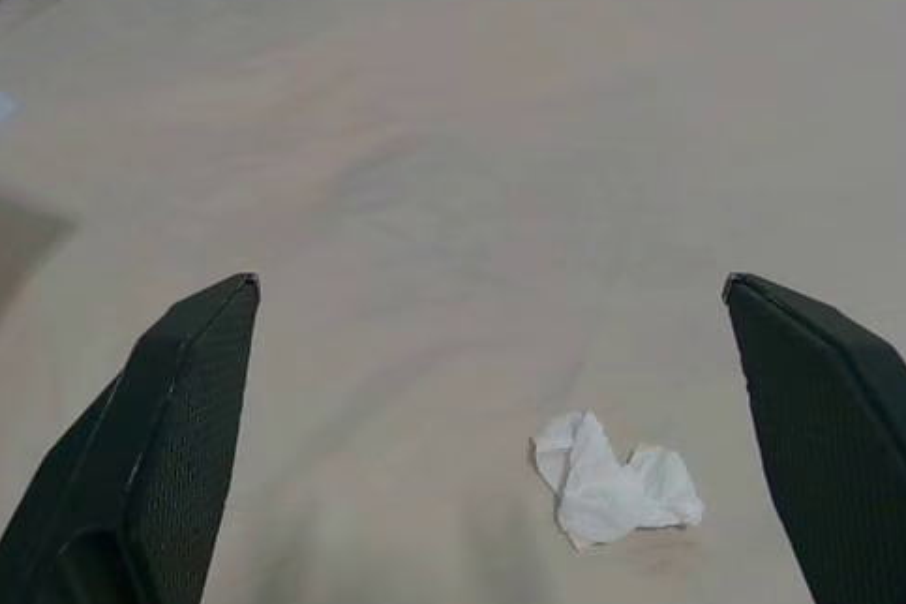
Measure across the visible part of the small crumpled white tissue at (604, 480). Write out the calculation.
Actual span: about 5.5 cm
Edges: (553, 501), (673, 452)
Apparent span = sqrt((673 - 553)^2 + (501 - 452)^2) = 130 px
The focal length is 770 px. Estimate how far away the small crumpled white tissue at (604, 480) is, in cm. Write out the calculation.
Depth = focal length * actual span / apparent span = 770 * 5.5 / 130 = 32.6 cm
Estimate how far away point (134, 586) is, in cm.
6.9
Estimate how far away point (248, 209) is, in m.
0.46
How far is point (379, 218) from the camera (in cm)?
44.9
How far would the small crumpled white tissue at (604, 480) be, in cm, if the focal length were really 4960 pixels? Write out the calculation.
Depth = focal length * actual span / apparent span = 4960 * 5.5 / 130 = 209.8 cm
